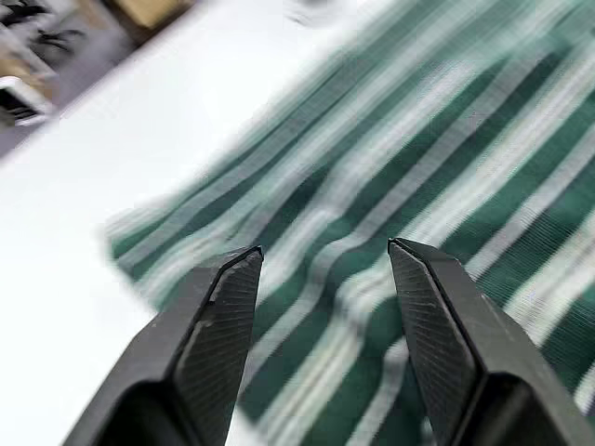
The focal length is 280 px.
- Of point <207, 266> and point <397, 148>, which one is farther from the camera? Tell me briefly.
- The more distant is point <397, 148>.
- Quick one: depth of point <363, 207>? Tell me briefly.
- The camera is 5.2 in from point <363, 207>.
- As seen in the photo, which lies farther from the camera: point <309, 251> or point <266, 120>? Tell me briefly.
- Point <266, 120> sits farther back.
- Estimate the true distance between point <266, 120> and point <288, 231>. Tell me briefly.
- It's about 3.8 in.
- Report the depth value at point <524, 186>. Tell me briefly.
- Around 4.5 in.
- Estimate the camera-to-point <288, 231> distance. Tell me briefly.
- 5.6 in, roughly.
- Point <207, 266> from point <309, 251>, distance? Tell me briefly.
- That's roughly 2.4 in.
